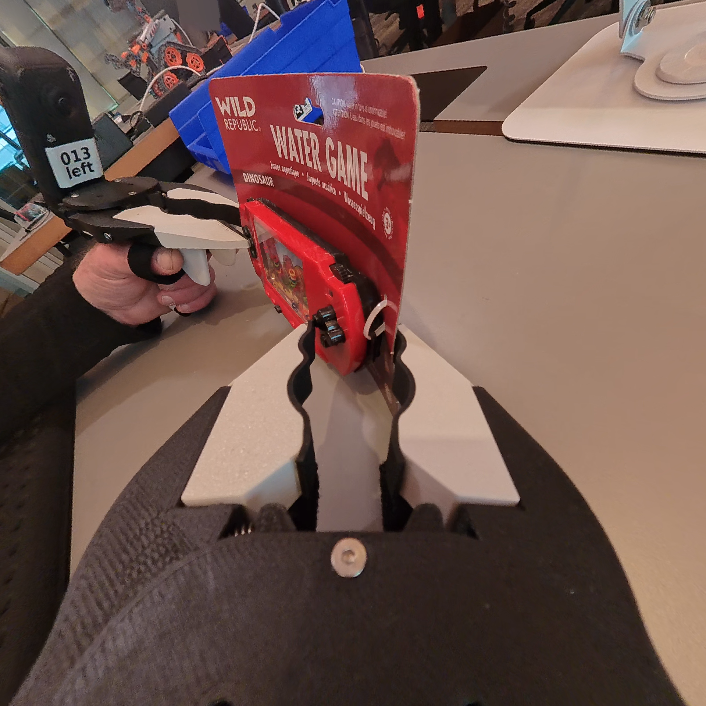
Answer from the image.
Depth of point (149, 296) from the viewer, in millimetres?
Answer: 292 mm, roughly.
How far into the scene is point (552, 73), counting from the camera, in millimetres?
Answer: I'd say 280 mm.
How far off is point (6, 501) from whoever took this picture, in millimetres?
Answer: Depth: 270 mm.
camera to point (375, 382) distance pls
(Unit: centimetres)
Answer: It's about 19.5 cm away.
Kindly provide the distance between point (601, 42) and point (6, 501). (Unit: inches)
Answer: Straight line: 26.8 in.
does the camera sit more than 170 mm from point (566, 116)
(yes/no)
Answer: yes
